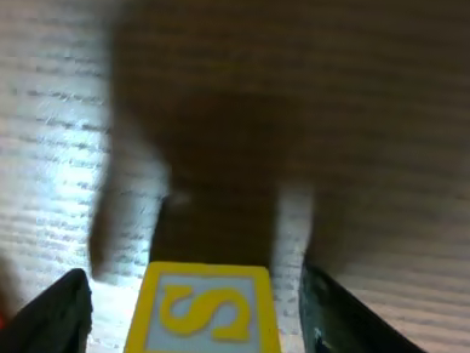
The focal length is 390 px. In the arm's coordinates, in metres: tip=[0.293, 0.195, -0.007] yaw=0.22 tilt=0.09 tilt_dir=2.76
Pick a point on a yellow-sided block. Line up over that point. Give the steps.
Yellow-sided block: at (204, 329)
Where the gripper would land: (187, 301)
Gap right in the image ≈ 0.005 m
Gap up in the image ≈ 0.007 m (measured in the arm's xy plane; from this camera angle, the point appears below the landing spot)
Image right, in the arm's axes = (cos(yaw), sin(yaw)) = (cos(0.22), sin(0.22)) = (0.976, 0.218)
Image up, in the arm's axes = (-sin(yaw), cos(yaw)) = (-0.218, 0.976)
Move = gap right * image right + gap up * image up = 0.005 * (0.976, 0.218) + 0.007 * (-0.218, 0.976) = (0.003, 0.008) m
Goal = tip + move = (0.293, 0.195) + (0.003, 0.008) = (0.296, 0.203) m
Length of the move = sqrt(0.003^2 + 0.008^2) = 0.009 m
Lined up already (within 0.02 m)? 0.009 < 0.02, so yes
